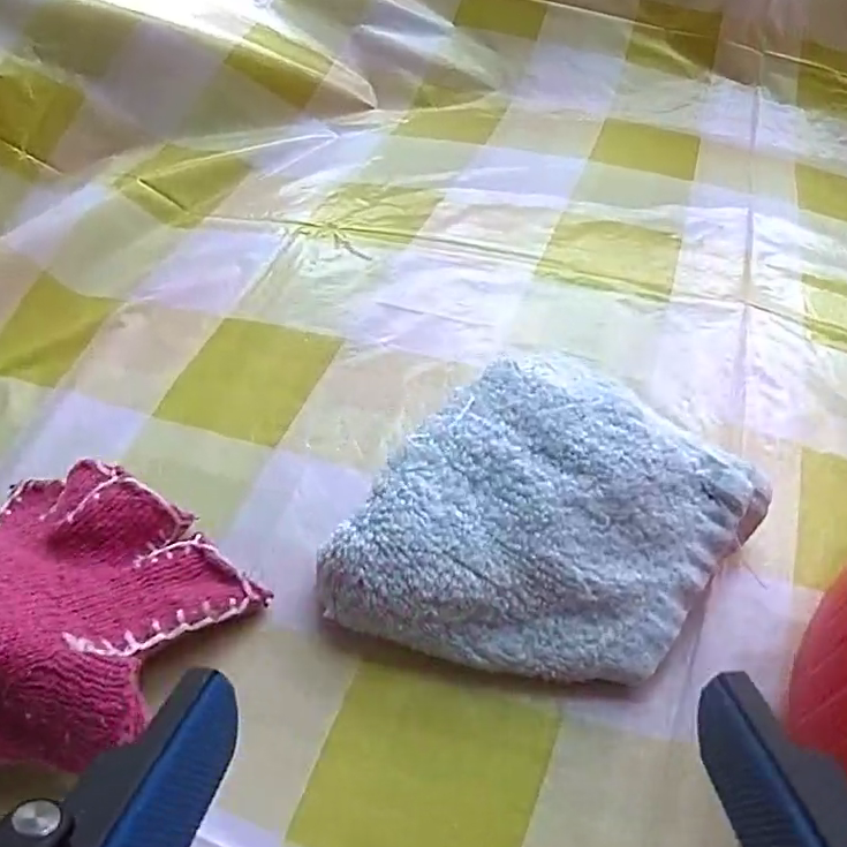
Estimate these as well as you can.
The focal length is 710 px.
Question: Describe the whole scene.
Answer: A folded, fuzzy pale blue-grey cloth lies on a shiny yellow-green and white checked table covering. A pink knitted item with pale stitching is at the left, and part of a rounded red object shows at the right edge. Two dark gripper fingers with blue sides reach in from the bottom.

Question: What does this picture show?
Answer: It shows a gripper's view of a folded pale blue-grey cloth between a pink knitted item and a partly visible red object on a checked table covering.

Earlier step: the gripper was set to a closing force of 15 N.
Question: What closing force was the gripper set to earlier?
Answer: The gripper was set to a closing force of 15 N.

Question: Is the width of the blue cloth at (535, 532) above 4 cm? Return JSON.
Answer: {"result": true}

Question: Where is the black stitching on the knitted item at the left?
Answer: The stitching is whitish, along its edges.

